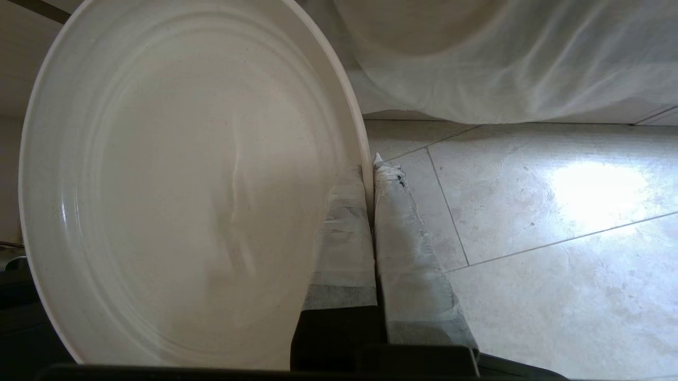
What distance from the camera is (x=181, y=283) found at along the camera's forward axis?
192 millimetres

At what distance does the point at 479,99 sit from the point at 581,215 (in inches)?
18.43

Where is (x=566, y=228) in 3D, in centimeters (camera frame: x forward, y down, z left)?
(79.5, 8.5, -52.5)

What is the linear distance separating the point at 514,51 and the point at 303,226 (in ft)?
1.323

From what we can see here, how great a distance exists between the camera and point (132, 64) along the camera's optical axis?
0.577 feet

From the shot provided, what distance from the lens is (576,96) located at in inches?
19.79

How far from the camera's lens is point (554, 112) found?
0.555 metres

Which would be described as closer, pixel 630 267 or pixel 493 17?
pixel 493 17

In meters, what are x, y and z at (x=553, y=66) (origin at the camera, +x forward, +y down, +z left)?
(0.443, -0.163, -0.276)

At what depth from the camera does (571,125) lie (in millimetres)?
790

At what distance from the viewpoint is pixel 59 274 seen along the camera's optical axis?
0.179 m

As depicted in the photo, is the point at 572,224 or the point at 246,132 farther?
the point at 572,224

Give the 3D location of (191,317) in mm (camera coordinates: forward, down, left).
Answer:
(189, 70, 83)

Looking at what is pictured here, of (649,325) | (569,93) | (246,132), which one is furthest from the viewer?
(649,325)

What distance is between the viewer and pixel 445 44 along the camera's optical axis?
443 mm

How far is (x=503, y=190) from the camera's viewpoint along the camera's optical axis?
84.4cm

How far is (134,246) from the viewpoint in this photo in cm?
19.3

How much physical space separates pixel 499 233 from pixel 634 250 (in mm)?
275

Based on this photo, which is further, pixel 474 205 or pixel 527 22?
pixel 474 205

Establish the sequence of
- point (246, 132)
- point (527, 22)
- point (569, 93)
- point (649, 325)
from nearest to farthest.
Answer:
point (246, 132), point (527, 22), point (569, 93), point (649, 325)

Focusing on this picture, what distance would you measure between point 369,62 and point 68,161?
1.280 feet

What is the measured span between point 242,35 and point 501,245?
84.0 centimetres

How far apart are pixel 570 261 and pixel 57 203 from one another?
930mm
